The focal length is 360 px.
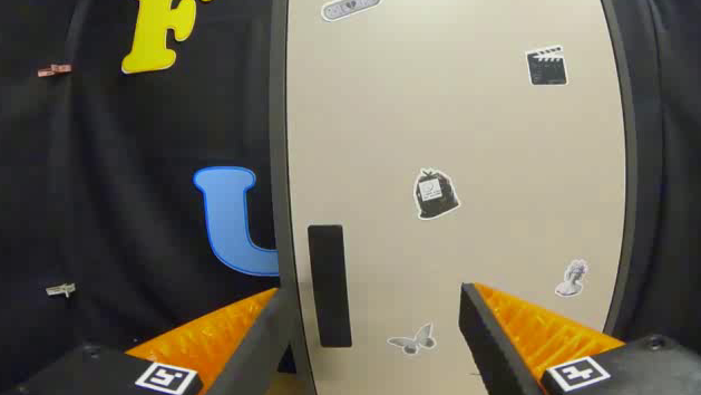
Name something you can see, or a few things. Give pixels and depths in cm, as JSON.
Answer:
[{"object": "black vertical handle", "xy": [328, 283], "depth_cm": 33.5}, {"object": "shoe cabinet", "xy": [451, 166], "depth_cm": 31.3}]

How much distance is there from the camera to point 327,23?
300mm

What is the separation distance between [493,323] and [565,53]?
0.316 metres

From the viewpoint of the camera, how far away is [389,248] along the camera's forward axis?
0.327 meters

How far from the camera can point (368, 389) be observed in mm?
357

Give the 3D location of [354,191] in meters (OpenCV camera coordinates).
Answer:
(0.004, -0.006, 0.321)

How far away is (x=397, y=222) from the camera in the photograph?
323 mm

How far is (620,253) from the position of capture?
0.317m

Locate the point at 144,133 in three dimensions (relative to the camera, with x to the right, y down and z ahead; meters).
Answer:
(-0.496, -0.152, 0.764)

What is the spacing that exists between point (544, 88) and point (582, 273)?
0.224 meters

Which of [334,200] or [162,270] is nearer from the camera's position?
[334,200]

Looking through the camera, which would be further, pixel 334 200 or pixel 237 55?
pixel 237 55

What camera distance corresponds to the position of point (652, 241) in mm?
800

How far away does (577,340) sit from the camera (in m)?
0.093

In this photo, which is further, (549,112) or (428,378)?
(428,378)

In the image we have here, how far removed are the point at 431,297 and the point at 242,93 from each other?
0.643 meters

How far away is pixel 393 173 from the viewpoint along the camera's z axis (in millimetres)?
317

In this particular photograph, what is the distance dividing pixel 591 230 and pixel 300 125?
0.311m
